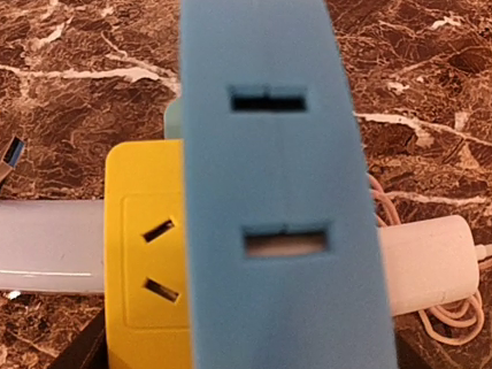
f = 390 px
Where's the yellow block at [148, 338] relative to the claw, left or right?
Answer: Left.
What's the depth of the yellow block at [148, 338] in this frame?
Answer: 7.4 cm.
